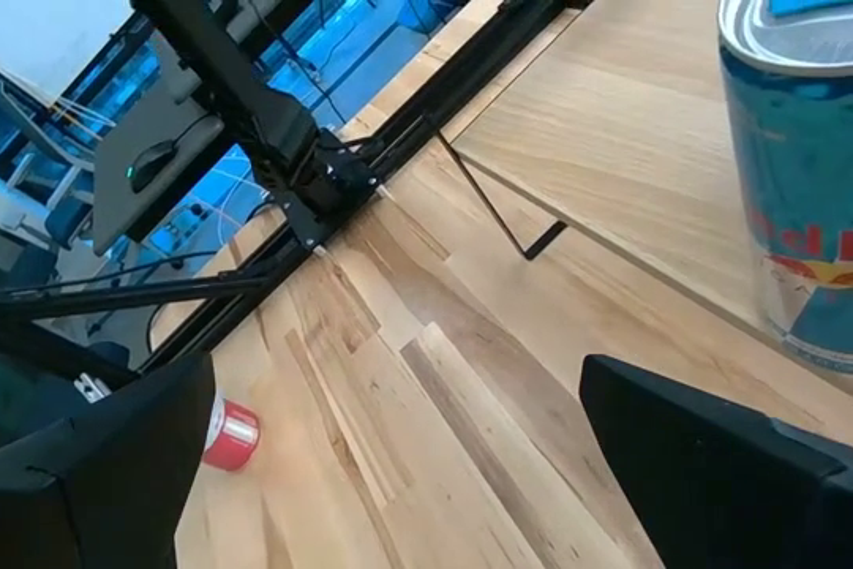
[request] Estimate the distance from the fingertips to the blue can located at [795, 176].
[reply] 9.4 cm
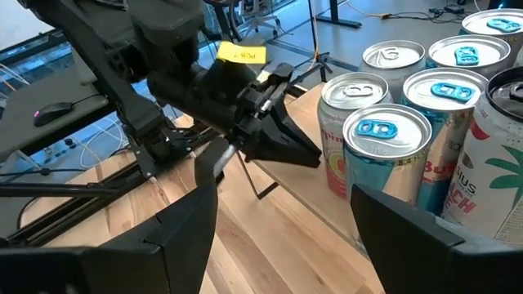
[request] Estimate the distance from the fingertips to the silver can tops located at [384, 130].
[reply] 9.2 cm
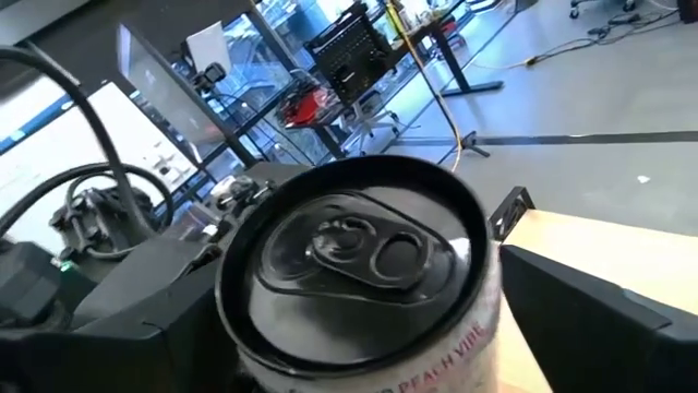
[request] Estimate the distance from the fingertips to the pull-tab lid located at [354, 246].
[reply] 3.5 cm
